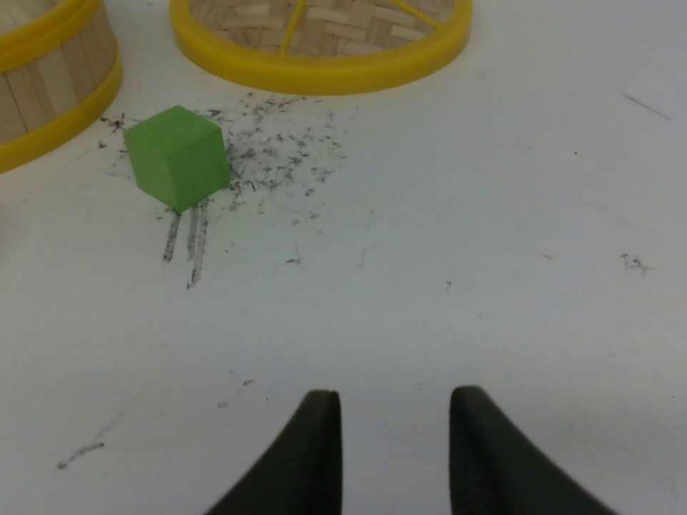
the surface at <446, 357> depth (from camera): 0.240 metres.
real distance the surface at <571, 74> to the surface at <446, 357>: 0.232 metres.
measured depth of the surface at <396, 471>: 0.207 metres.
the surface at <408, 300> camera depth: 0.260 metres.
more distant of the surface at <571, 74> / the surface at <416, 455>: The surface at <571, 74>.
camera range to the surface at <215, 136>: 0.296 metres.
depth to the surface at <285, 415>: 0.223 metres.
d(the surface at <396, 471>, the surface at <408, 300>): 0.074 metres.
